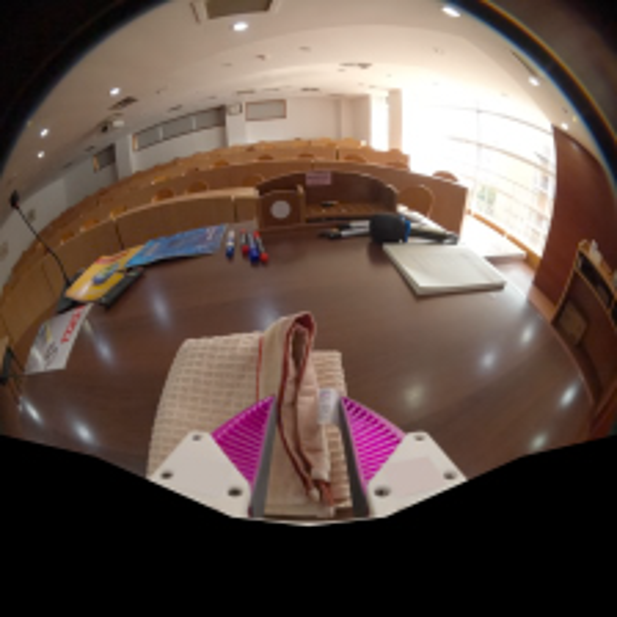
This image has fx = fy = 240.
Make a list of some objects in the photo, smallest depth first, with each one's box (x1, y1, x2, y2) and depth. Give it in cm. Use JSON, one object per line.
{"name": "white notebook", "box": [383, 242, 507, 295], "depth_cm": 44.1}
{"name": "black microphone", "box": [369, 215, 457, 242], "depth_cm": 53.6}
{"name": "blue booklet", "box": [127, 226, 226, 267], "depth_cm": 59.2}
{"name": "wooden chair", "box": [397, 185, 435, 218], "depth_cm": 183.4}
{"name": "wooden chair", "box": [242, 174, 264, 187], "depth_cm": 249.3}
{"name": "wooden chair", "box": [151, 187, 174, 204], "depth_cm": 262.6}

